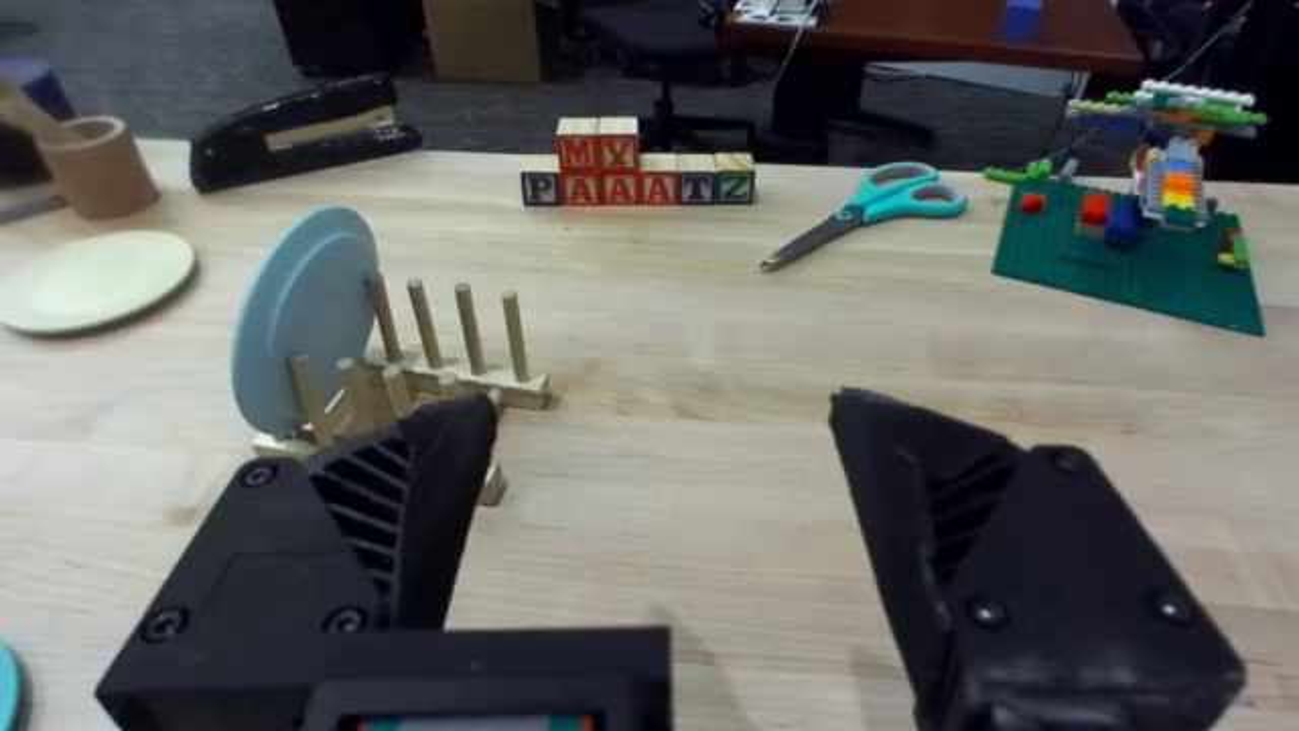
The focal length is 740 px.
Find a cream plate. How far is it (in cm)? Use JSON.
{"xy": [102, 277], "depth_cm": 50.2}
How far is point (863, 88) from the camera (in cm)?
280.8
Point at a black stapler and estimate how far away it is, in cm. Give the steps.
Location: (327, 128)
Edge pixels: (293, 94), (309, 172)
Apparent size = √((309 - 293)² + (172 - 94)²) = 80 px
Real size ≈ 6.1 cm
Distance = focal length × real size / apparent size = 740 × 6.1 / 80 = 56.4 cm
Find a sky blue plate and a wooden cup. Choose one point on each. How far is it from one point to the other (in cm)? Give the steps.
Sky blue plate: at (305, 315), depth ≈ 33.4 cm
Wooden cup: at (96, 165), depth ≈ 54.0 cm
Difference across the image ≈ 27.9 cm
Depth difference = 54.0 - 33.4 = 20.6 cm
Total distance = √(difference across the image² + depth difference²) = √(27.9² + 20.6²) = 34.7 cm
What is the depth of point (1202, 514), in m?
0.347
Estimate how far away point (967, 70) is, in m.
2.865
